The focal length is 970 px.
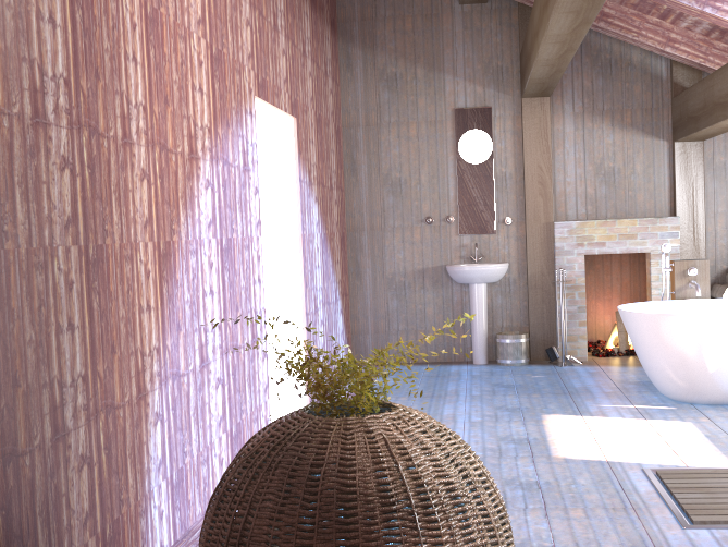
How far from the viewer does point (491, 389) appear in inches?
300

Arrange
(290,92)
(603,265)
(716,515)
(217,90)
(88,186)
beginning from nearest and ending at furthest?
(88,186) < (716,515) < (217,90) < (290,92) < (603,265)

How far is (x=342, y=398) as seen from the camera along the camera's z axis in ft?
9.34

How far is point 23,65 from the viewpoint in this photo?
2.93 metres

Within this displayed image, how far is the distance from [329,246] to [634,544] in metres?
4.87

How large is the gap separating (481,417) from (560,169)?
3.40 m

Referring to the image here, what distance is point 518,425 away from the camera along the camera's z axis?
20.4 feet

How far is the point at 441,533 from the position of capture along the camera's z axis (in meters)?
2.57

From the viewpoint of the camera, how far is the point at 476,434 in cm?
601

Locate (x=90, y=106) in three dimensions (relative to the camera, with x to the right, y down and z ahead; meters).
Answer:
(-0.97, -0.59, 3.43)

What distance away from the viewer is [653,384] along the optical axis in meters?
7.00

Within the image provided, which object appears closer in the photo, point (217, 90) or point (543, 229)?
point (217, 90)

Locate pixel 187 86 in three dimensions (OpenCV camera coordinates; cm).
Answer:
(-83, -88, 456)

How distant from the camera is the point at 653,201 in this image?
9.02 metres

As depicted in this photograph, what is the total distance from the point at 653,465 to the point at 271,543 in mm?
3076

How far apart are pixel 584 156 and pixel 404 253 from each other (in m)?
1.92

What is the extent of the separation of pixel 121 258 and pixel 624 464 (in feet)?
9.59

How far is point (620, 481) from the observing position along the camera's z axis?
15.7 ft

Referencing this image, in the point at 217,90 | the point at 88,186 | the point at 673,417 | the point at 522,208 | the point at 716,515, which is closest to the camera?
the point at 88,186

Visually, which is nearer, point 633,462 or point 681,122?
point 633,462

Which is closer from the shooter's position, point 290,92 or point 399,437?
point 399,437

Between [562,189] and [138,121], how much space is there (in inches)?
232

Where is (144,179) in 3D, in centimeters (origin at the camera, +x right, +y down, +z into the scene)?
(-90, -38, 394)
